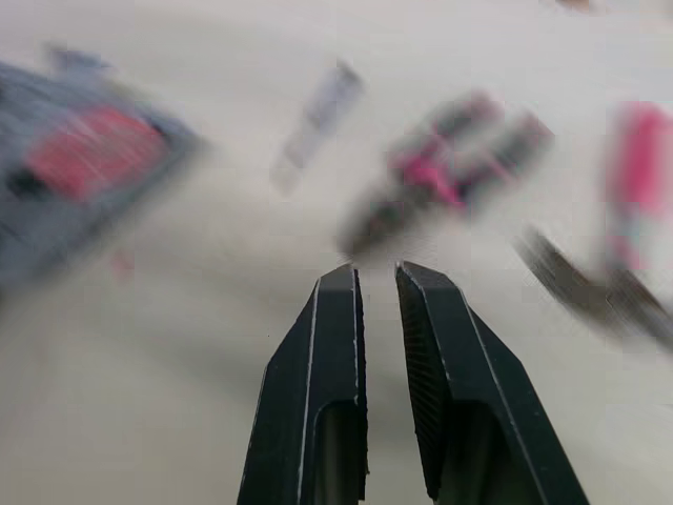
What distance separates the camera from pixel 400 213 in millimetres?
199

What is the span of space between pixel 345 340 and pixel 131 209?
0.167 meters

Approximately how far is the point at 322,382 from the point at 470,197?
0.171 meters

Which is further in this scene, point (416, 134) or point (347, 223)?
point (416, 134)

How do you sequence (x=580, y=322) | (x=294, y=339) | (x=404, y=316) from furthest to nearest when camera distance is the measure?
1. (x=580, y=322)
2. (x=404, y=316)
3. (x=294, y=339)

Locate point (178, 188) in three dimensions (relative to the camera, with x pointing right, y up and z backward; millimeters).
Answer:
(-84, 33, -219)

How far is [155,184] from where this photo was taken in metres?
0.203

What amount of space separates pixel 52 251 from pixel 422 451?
168 millimetres

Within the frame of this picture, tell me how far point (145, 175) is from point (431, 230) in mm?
147

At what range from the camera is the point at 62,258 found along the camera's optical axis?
17.4 cm

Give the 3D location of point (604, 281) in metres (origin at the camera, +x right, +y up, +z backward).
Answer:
(0.113, -0.013, -0.172)

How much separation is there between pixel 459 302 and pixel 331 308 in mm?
23

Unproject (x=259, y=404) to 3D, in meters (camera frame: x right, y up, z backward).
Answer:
(-0.011, -0.023, -0.061)

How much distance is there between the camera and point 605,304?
165mm

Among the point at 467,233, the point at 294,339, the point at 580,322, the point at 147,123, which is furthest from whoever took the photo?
the point at 147,123

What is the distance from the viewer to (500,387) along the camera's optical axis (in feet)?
0.200

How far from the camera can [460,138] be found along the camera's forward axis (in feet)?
0.802

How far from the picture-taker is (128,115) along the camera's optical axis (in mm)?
242

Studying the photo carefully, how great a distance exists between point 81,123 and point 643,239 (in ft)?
0.989

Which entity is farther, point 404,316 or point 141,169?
point 141,169

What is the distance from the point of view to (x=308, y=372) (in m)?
0.063

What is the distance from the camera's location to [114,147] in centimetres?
22.0

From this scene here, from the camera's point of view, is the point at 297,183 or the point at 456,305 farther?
the point at 297,183
